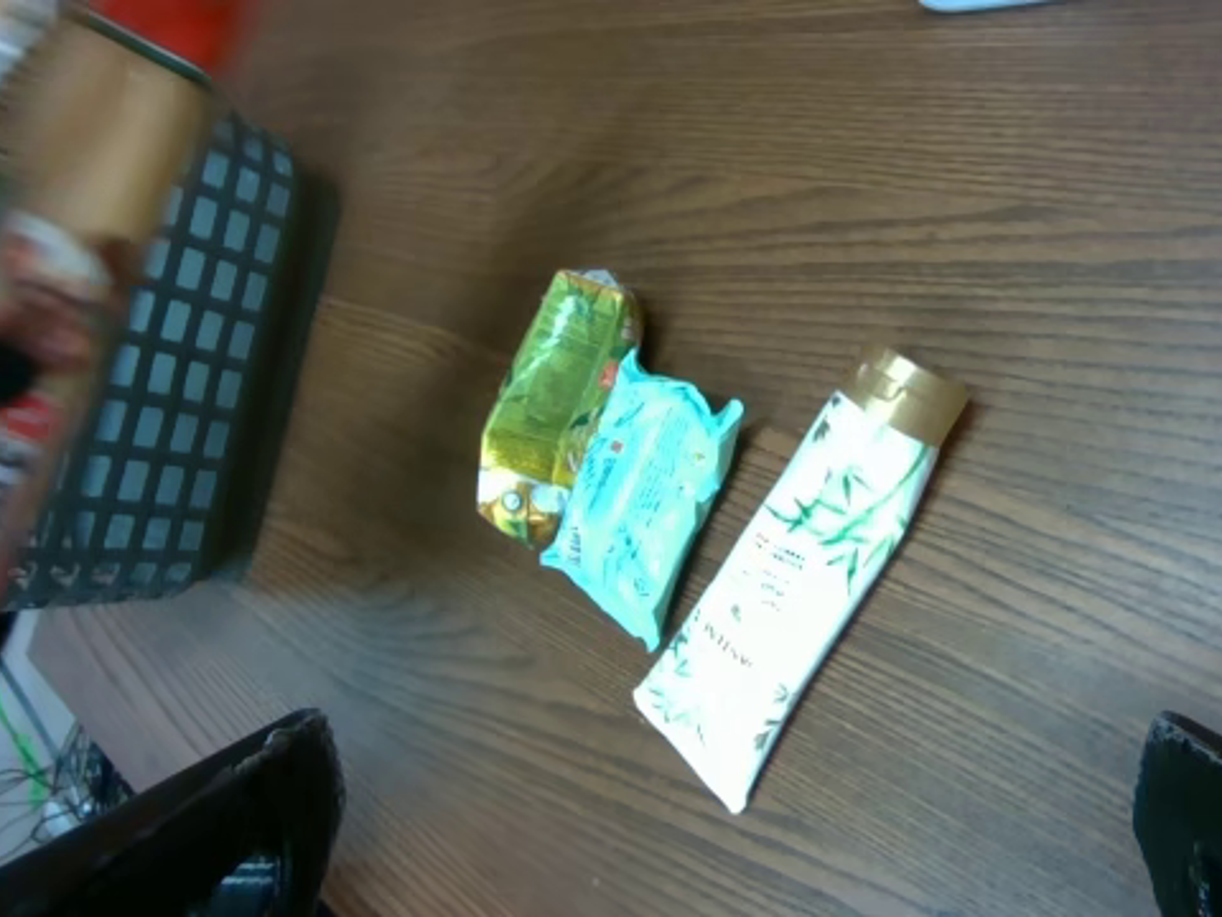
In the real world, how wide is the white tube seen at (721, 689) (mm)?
About 56 mm.
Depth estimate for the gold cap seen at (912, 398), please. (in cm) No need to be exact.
The camera is 32 cm from the gold cap seen at (912, 398).
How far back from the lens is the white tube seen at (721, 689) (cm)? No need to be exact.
Depth: 36 cm.
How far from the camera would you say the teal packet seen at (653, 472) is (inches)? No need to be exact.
16 in.
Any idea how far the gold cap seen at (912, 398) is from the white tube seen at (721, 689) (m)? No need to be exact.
Close to 0.15 m.
